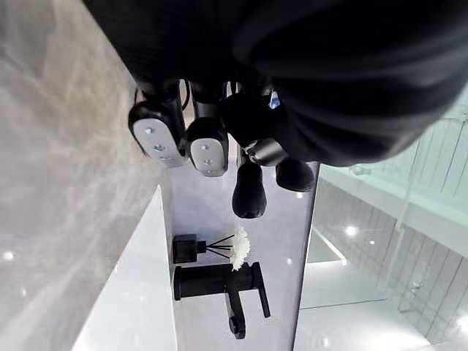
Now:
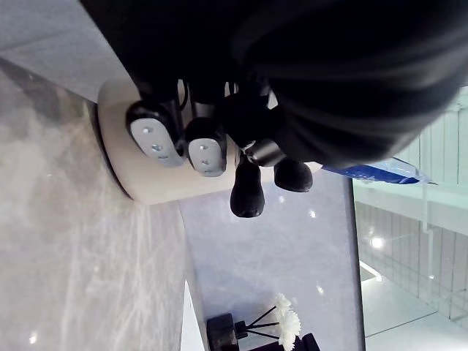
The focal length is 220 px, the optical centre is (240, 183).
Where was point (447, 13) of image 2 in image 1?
on the gripper
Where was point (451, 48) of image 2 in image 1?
on the gripper
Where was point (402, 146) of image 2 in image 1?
on the gripper
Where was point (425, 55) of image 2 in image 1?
on the gripper
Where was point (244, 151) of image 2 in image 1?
on the gripper
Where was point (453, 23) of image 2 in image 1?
on the gripper
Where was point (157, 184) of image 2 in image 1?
hidden
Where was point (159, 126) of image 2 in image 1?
on the gripper
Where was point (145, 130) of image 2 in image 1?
on the gripper
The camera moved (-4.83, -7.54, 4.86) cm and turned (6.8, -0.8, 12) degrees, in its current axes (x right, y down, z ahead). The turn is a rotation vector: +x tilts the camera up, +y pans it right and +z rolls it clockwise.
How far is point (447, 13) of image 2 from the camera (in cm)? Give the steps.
Same point in image 1: it moves with the camera, so can't triangulate
Depth ≈ 3.7 cm
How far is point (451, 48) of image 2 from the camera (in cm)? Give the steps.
Same point in image 1: it moves with the camera, so can't triangulate
Depth ≈ 4.2 cm
